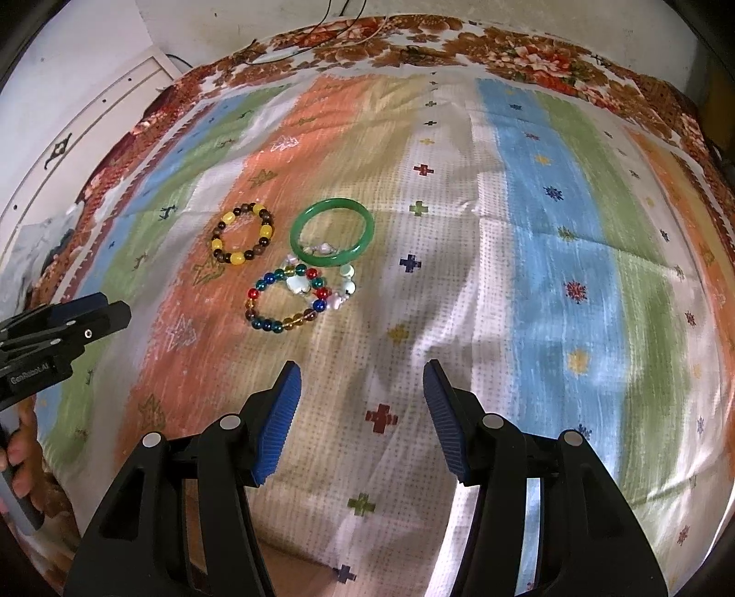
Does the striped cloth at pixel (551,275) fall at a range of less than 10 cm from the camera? Nope.
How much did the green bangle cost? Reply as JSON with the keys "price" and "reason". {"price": null, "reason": "I can't tell what the bangle cost from a photo."}
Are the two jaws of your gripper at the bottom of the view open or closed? They are open, with a clear gap between them.
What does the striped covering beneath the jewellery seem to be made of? It seems to be made of woven fabric.
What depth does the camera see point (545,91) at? 35.9 cm.
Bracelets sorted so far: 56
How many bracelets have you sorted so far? I have sorted 56 bracelets so far.
